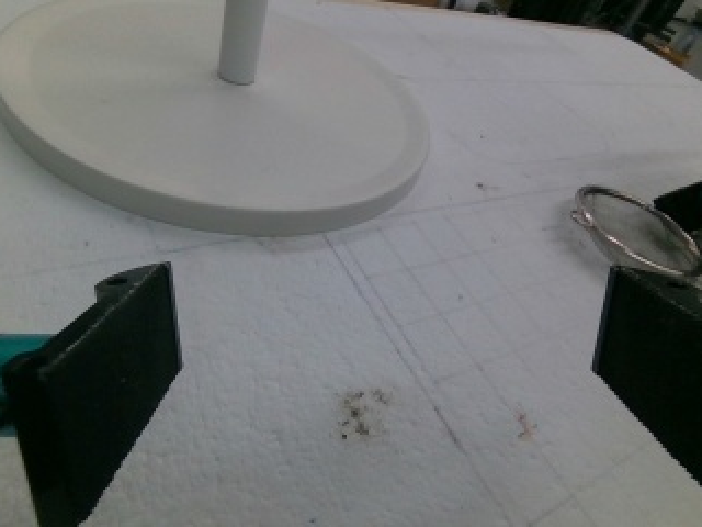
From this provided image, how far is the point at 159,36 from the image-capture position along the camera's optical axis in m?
0.25

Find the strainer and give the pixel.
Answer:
(637, 231)

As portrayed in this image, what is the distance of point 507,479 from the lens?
0.469 feet

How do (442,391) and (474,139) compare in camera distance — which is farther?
(474,139)

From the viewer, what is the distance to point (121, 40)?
0.785 feet

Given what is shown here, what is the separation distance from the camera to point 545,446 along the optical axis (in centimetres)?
15.5

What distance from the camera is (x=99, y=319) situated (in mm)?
67

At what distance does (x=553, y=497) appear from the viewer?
0.14m

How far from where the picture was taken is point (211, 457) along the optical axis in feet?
0.41

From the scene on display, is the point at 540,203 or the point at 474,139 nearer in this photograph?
the point at 540,203

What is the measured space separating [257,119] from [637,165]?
0.897 feet

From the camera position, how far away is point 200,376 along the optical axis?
0.14m

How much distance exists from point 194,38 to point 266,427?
224 mm

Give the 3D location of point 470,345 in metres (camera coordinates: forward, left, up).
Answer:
(0.176, -0.044, -0.030)

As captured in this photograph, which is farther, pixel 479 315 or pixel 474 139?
pixel 474 139

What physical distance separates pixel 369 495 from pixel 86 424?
0.287 feet

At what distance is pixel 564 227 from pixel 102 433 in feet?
0.80

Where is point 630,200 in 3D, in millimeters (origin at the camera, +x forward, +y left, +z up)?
(278, -162, 36)
